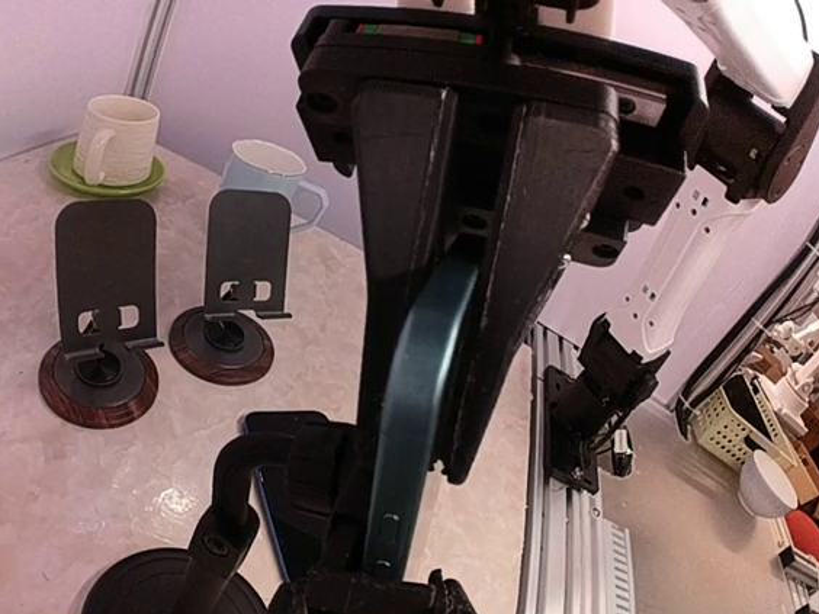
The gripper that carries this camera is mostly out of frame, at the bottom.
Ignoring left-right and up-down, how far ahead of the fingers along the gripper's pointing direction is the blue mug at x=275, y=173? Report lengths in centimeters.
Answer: Approx. 44.0 centimeters.
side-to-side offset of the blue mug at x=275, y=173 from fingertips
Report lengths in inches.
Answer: Best guess: 3.3 inches left.
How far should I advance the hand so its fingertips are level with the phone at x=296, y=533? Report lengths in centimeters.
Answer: 17.7 centimeters along the approach axis.
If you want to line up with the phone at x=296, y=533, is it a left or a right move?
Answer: I'd say left.
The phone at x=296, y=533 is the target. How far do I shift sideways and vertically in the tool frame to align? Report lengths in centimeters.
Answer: Shift 4.3 centimeters left and 16.7 centimeters down.
